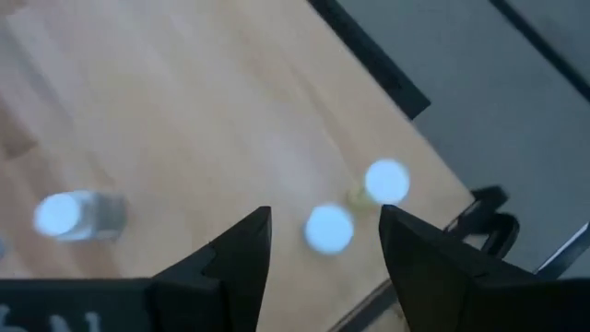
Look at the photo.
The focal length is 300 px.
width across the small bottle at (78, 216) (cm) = 4.8
